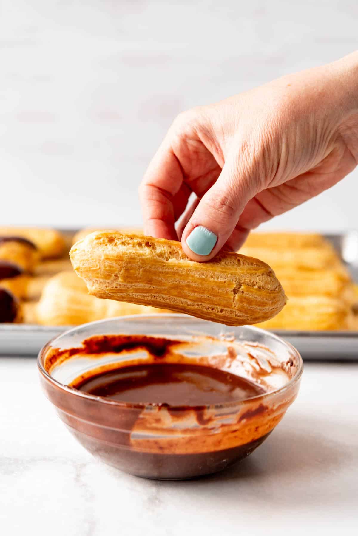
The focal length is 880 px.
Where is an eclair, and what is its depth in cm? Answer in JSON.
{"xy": [177, 277], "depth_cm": 51.3}
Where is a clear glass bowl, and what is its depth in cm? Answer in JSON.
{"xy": [166, 423], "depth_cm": 48.5}
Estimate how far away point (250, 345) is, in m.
0.616
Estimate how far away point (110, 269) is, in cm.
49.6
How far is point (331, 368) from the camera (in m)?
0.723
